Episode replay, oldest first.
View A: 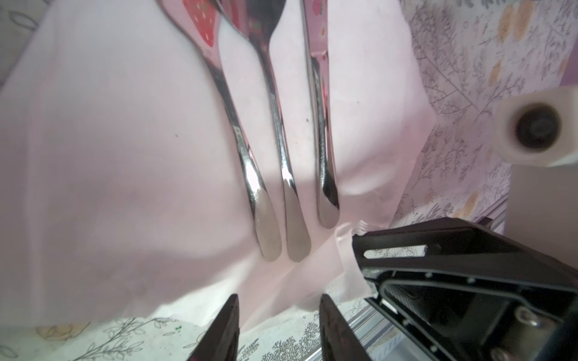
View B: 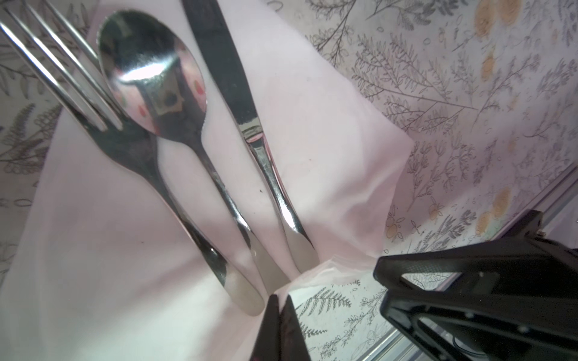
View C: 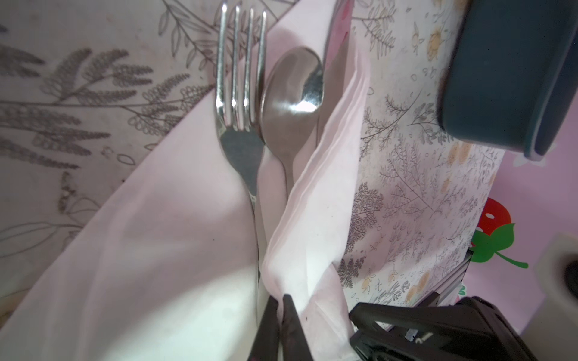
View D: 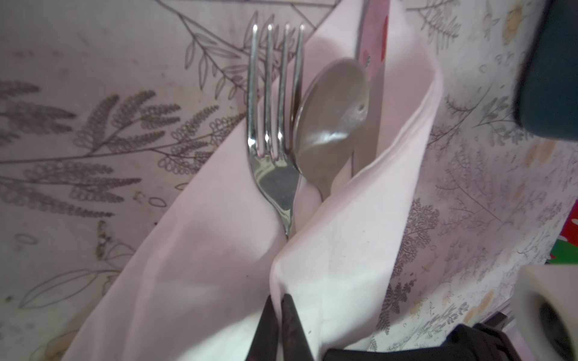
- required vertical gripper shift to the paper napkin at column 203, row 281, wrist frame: up 2cm
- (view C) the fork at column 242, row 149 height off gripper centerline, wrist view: up 6cm
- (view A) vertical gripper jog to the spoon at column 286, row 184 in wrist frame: up 4cm
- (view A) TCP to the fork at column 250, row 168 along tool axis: 3cm
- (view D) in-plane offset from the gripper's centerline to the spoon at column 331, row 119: right 2cm, then up 7cm
